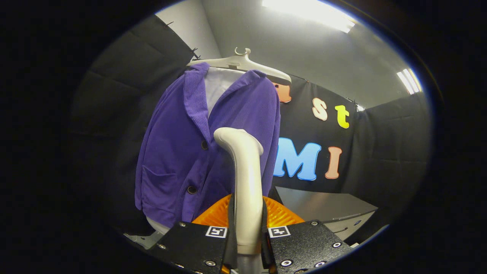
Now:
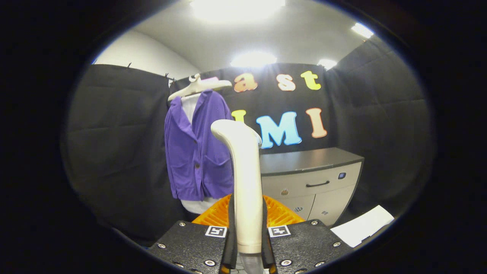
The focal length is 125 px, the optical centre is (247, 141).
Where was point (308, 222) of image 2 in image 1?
on the gripper
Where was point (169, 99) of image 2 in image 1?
[192, 64]
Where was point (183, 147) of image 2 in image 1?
[173, 146]
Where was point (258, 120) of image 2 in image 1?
[279, 141]
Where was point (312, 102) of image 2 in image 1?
[336, 140]
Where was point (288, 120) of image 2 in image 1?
[310, 152]
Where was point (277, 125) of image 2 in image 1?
[297, 153]
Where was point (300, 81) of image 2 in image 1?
[333, 113]
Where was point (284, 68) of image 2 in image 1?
[321, 93]
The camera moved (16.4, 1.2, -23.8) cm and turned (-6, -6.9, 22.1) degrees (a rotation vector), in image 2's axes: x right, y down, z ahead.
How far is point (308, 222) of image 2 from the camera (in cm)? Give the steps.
In image 1: it moves with the camera, so can't triangulate
Depth by eye ≈ 6.0 cm
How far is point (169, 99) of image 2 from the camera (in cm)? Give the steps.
In image 1: (192, 64)
Lens distortion: too large to triangulate
Depth by eye ≈ 59.4 cm
